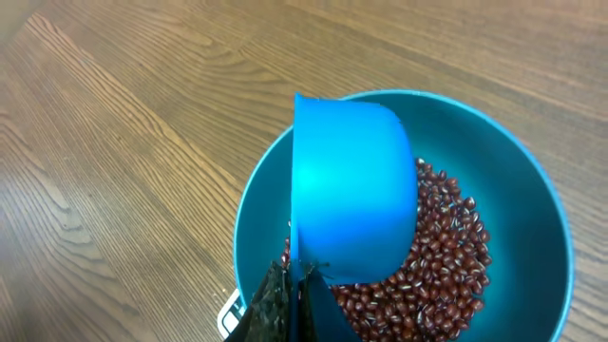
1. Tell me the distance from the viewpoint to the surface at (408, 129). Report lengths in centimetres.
20.3
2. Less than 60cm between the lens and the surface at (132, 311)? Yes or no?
yes
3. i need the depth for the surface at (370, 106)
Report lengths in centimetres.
12.7
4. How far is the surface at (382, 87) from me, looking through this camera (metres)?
0.303
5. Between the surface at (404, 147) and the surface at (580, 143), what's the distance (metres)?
0.210
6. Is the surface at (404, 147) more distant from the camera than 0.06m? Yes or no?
yes
